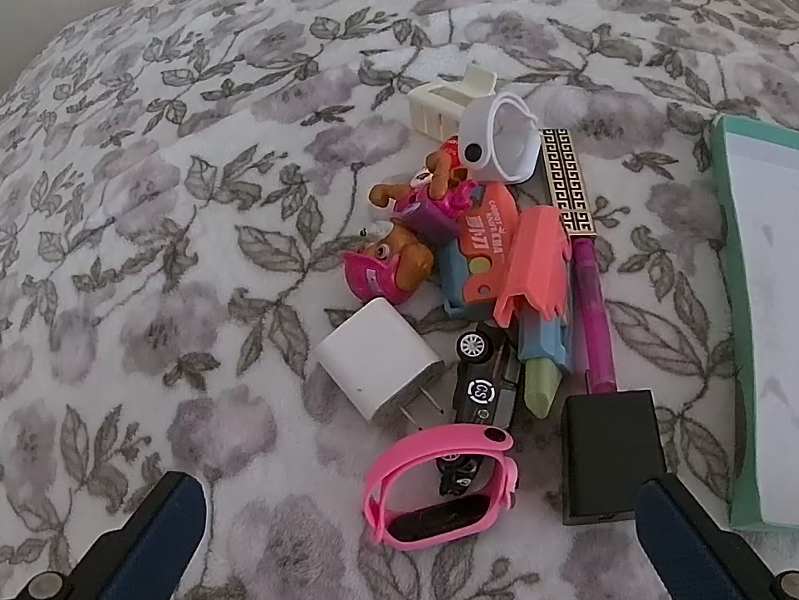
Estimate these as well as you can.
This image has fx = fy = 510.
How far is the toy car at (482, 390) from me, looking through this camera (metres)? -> Around 0.205 m
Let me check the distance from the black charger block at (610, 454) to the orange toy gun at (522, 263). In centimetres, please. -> Around 8.5 cm
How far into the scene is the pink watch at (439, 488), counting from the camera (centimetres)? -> Around 20.0 cm
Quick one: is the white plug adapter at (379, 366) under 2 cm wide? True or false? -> False
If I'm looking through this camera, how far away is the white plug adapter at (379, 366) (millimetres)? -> Around 221 mm
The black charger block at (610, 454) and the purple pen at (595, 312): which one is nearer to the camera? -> The black charger block
